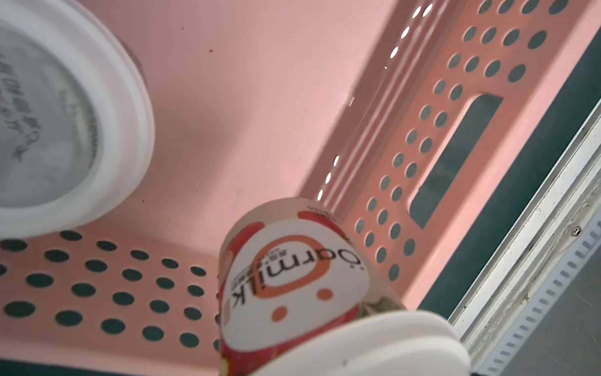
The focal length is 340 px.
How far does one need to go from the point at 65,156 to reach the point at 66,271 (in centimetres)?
6.6

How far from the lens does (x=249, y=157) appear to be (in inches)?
7.80

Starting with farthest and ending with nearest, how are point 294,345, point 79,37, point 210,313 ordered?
point 210,313 → point 79,37 → point 294,345

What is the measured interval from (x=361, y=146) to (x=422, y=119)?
41 mm

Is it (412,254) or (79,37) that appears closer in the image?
(79,37)

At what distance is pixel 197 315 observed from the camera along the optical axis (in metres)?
0.169

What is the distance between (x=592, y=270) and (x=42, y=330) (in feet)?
1.374

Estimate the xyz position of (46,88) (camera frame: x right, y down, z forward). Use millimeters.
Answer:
(-68, -25, 106)

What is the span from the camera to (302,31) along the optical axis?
180 mm

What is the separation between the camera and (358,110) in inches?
7.87

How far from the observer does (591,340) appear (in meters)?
0.339

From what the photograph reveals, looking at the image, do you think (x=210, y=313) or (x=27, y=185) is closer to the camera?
(x=27, y=185)

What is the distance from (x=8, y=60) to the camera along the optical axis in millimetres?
105

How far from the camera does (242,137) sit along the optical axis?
0.194 meters

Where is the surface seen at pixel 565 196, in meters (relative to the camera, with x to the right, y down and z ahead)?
(0.226, 0.006, 0.255)

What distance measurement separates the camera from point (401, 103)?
0.661ft

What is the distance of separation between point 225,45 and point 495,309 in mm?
298

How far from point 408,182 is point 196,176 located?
11.5 centimetres

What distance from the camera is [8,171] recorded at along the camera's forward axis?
11.3cm

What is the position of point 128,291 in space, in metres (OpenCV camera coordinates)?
(-0.074, 0.043, 0.161)

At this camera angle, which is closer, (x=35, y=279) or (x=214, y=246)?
(x=35, y=279)

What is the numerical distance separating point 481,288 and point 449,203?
0.580 feet

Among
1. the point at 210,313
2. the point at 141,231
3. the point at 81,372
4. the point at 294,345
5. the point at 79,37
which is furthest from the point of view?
the point at 81,372
